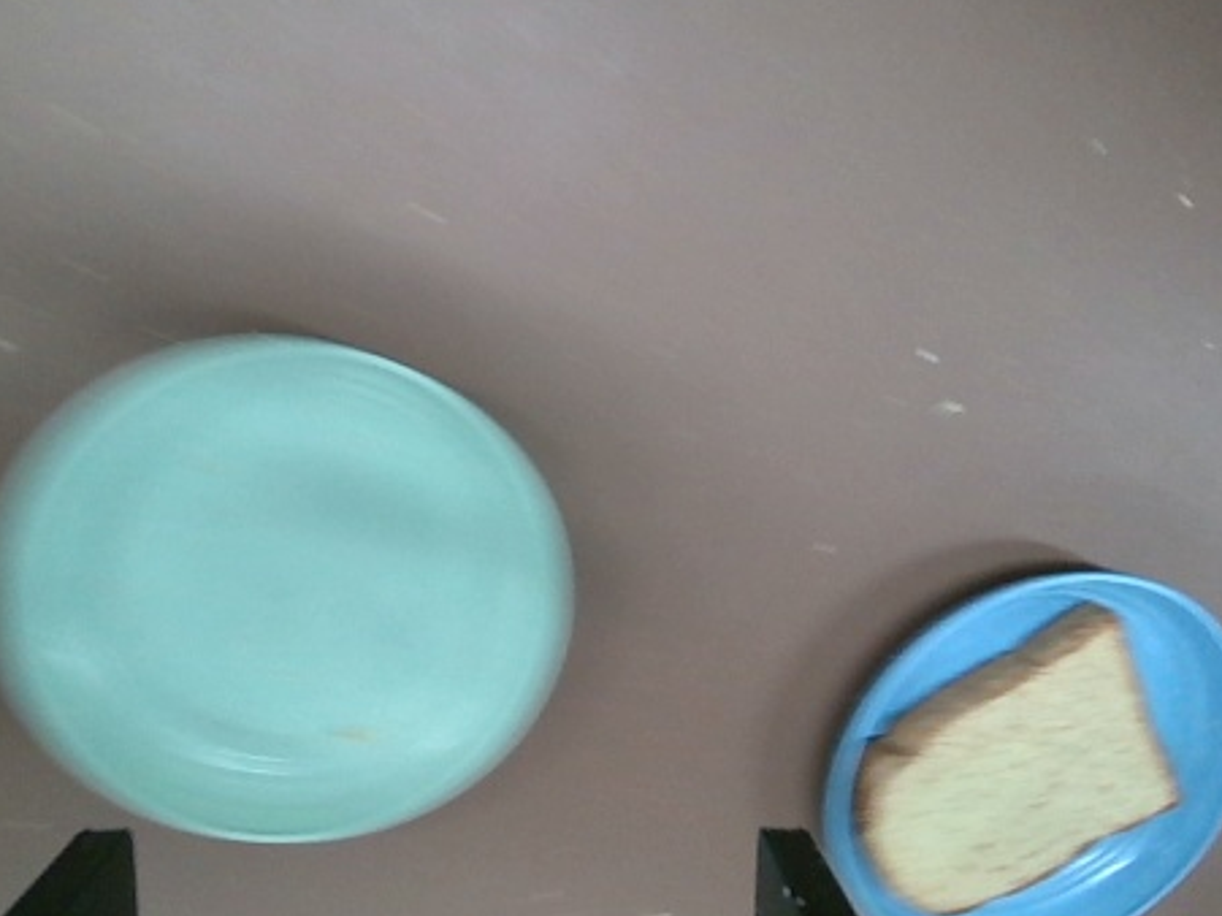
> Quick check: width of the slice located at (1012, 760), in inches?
The slice located at (1012, 760): about 5.5 inches.
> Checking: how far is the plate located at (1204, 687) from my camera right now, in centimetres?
I'd estimate 47.0 centimetres.
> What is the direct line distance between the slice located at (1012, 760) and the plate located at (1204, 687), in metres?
I'd say 0.100 metres.
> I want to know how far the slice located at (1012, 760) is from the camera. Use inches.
Estimated at 17.9 inches.
